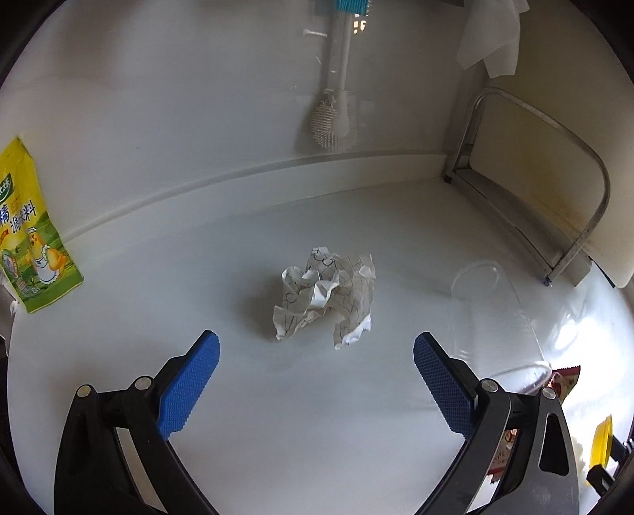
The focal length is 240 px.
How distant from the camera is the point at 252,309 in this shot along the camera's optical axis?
0.551ft

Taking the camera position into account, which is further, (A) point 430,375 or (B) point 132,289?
(B) point 132,289

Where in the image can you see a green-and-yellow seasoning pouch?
(28,246)

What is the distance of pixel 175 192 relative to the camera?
0.191 meters

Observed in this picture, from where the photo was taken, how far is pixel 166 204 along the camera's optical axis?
0.626 ft

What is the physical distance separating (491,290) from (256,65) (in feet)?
0.943

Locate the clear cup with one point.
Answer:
(495, 313)

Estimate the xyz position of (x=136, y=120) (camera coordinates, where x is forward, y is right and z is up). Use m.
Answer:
(0.127, -0.144, 0.115)

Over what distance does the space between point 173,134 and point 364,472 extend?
0.903 feet

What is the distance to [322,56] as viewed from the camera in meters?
0.152

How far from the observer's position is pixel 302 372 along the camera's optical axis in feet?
0.463

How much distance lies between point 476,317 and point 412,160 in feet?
0.697

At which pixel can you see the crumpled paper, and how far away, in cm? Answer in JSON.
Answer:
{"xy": [325, 297], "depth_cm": 12.5}

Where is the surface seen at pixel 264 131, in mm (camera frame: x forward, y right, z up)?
(190, -47, 119)

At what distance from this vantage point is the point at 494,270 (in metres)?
0.206

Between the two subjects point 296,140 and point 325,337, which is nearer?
point 325,337

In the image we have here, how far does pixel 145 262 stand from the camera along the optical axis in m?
0.188

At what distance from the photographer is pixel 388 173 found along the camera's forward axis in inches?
11.06

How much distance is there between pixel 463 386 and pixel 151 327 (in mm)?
196

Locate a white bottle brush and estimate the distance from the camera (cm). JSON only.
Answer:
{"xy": [335, 99], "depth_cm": 18.2}

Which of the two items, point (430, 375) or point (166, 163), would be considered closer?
point (430, 375)
